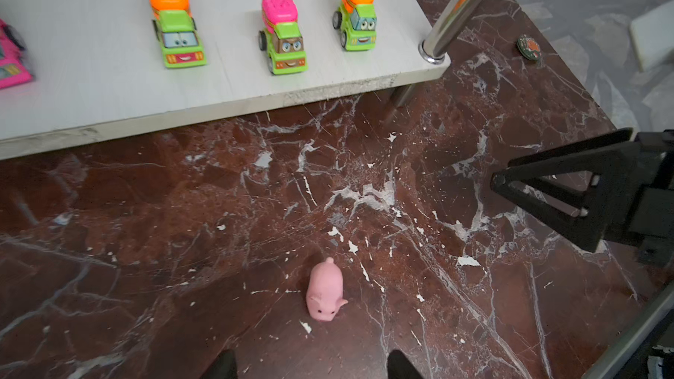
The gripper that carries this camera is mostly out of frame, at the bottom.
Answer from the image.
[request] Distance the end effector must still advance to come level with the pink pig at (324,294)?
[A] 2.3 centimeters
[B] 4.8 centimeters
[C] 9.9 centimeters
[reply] C
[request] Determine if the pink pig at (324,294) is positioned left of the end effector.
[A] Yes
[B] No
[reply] B
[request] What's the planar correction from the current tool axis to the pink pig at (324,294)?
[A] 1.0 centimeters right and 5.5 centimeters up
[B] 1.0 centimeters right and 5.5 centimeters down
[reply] B
